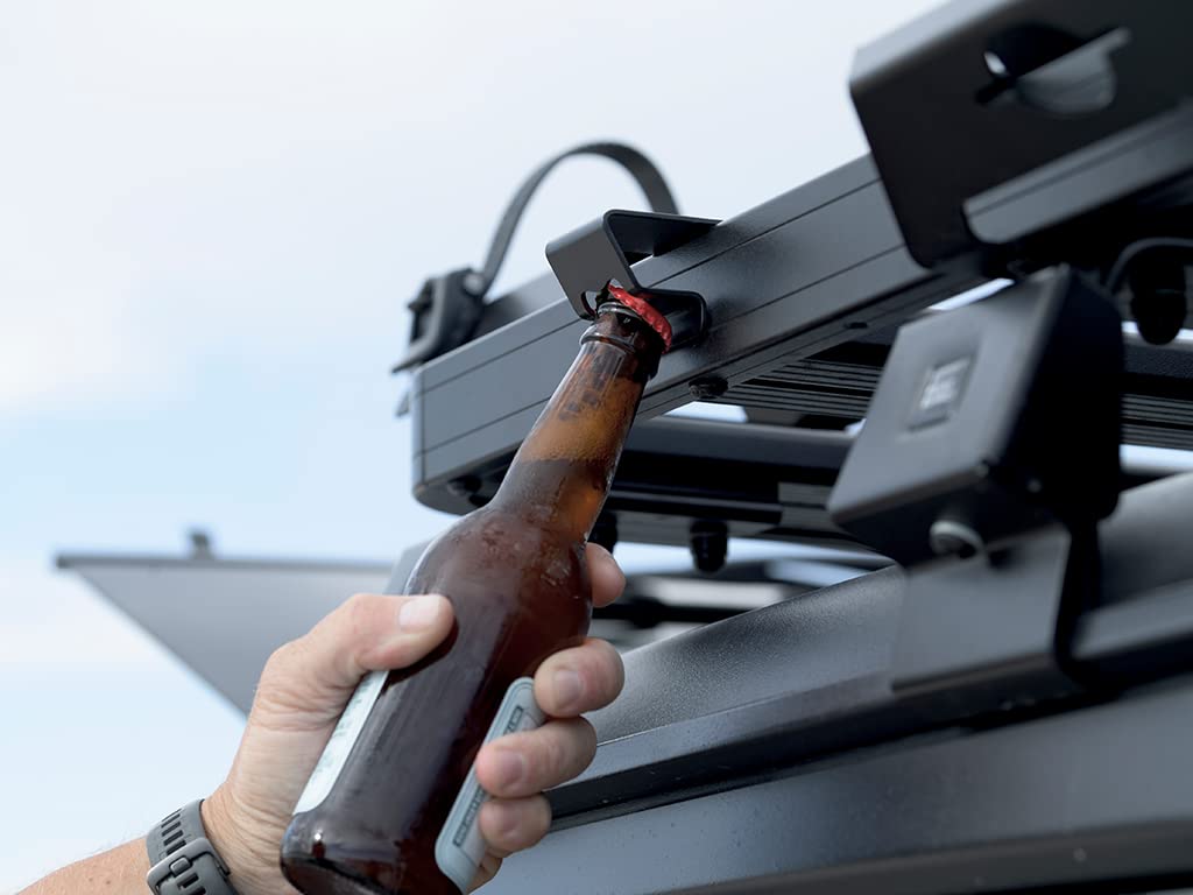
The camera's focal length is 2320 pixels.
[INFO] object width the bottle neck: 0.030 metres
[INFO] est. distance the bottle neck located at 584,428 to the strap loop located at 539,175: 0.210 metres
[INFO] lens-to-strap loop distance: 1.015 metres
